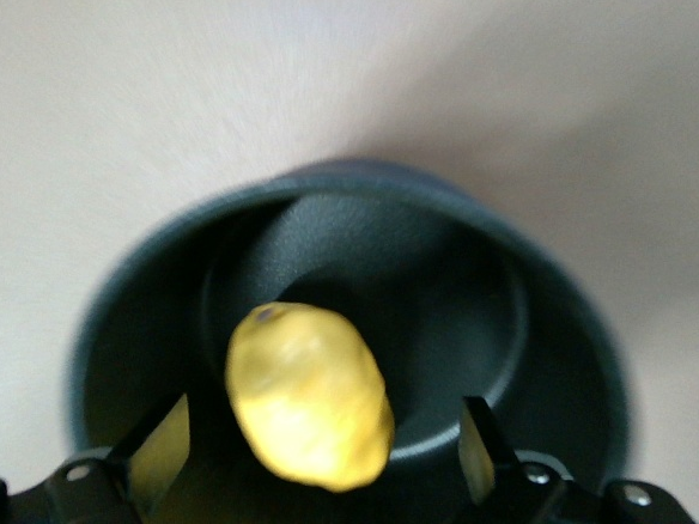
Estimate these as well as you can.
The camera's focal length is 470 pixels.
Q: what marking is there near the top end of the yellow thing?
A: a small dark spot
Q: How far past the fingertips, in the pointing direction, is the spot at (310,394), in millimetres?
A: About 8mm
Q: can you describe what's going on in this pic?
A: a lumpy yellow object that looks like a piece of produce is in or over a dark round container on a pale surface. two gripper fingers poke in from the bottom, and the whole shot is a bit blurry.
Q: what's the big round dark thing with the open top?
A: it's a dark, deep round container, like a bowl or pot.
